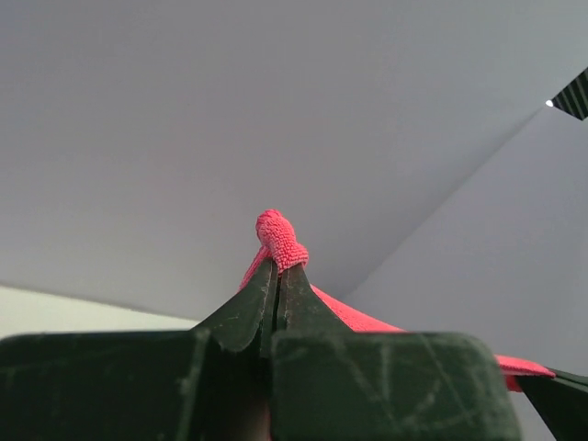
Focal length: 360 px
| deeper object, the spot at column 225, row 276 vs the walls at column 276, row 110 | The spot at column 225, row 276. |
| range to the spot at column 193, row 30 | 19.9 inches. |
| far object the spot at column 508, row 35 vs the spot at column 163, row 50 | The spot at column 508, row 35. |
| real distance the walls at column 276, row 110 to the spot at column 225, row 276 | 16.7 inches. |
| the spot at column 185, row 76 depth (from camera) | 21.4 inches. |
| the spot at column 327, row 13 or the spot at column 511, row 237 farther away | The spot at column 511, row 237. |
